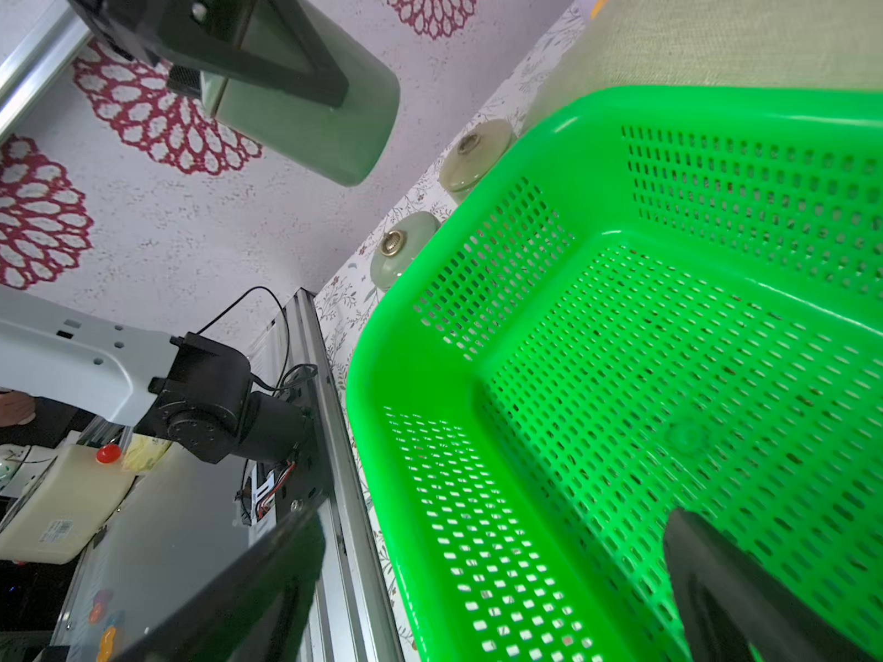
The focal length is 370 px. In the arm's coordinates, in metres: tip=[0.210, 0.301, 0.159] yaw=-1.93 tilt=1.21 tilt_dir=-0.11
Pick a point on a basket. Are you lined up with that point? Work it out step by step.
Basket: pixel (708, 313)
Where the gripper would land if it went straight down: (649, 590)
Error right in the image: about 0.073 m
Error up in the image: about 0.135 m
Image right, in the arm's axes = (cos(yaw), sin(yaw)) = (cos(-1.93), sin(-1.93)) = (-0.352, -0.936)
Image up, in the arm's axes = (-sin(yaw), cos(yaw)) = (0.936, -0.352)
Move = error right * image right + error up * image up = 0.073 * (-0.352, -0.936) + 0.135 * (0.936, -0.352) = (0.101, -0.116) m
New position = tip + move = (0.210, 0.301) + (0.101, -0.116) = (0.311, 0.185) m
Distance to move = sqrt(0.101^2 + (-0.116)^2) = 0.154 m
Lined up (within 0.02 m)? 0.154 >= 0.02, so no
